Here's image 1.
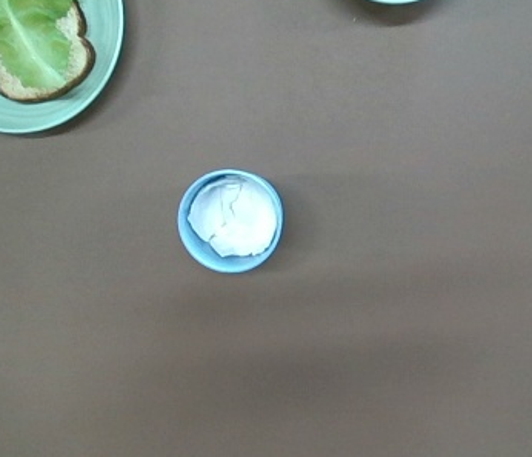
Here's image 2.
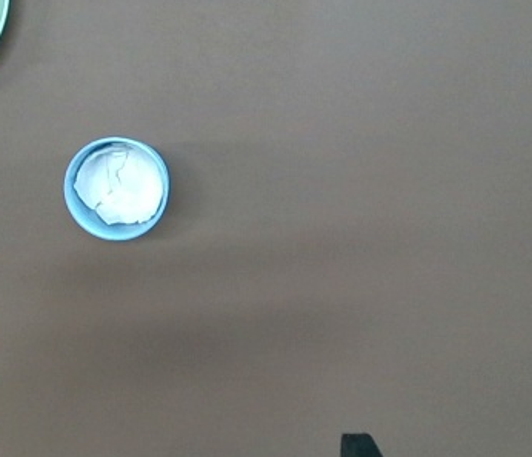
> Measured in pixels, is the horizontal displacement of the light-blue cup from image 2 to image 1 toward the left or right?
Right
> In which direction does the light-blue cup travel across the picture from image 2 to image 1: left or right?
Right
